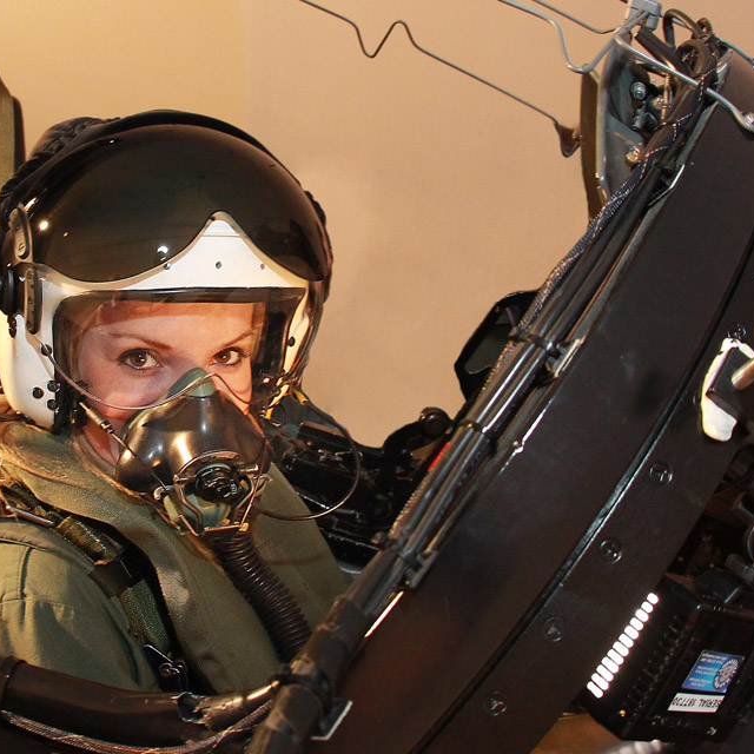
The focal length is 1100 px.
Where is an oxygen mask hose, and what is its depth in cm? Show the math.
Pixel: (211, 491)
Endpoints: (169, 390), (293, 654)
Apparent span = √((293 − 169)² + (654 − 390)²) = 292 px
Actual span ≈ 22.8 cm
Depth = focal length × actual span / apparent span = 1100 × 22.8 / 292 = 85.9 cm
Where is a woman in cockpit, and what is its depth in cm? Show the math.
Pixel: (145, 414)
Endpoints: (126, 687), (159, 112)
Apparent span = √((159 − 126)² + (687 − 112)²) = 576 px
Actual span ≈ 45.8 cm
Depth = focal length × actual span / apparent span = 1100 × 45.8 / 576 = 87.5 cm
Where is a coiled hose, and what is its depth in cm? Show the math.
Pixel: (262, 590)
Endpoints: (220, 531), (301, 648)
Apparent span = √((301 − 220)² + (648 − 531)²) = 142 px
Actual span ≈ 11.9 cm
Depth = focal length × actual span / apparent span = 1100 × 11.9 / 142 = 92.2 cm
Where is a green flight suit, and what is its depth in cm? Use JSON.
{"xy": [85, 619], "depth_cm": 79.2}
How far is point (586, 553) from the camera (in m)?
0.64
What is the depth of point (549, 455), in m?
0.63
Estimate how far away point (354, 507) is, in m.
1.21
